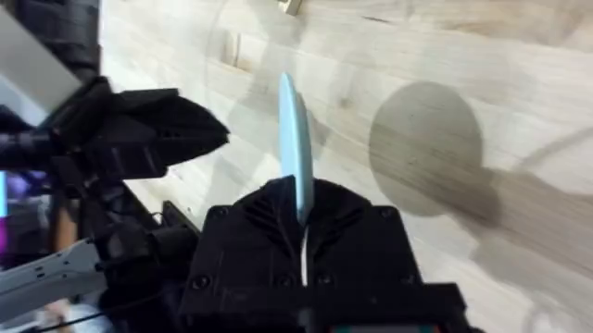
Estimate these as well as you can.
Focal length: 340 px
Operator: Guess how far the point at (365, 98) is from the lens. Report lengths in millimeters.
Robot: 334 millimeters
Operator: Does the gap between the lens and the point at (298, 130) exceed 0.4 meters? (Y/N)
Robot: N
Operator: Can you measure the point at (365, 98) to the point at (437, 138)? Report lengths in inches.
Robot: 3.2 inches
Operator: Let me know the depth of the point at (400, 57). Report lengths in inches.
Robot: 12.0 inches
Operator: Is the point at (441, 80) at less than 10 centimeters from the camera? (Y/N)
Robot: N
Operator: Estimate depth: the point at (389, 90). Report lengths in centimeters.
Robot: 31.6 centimeters
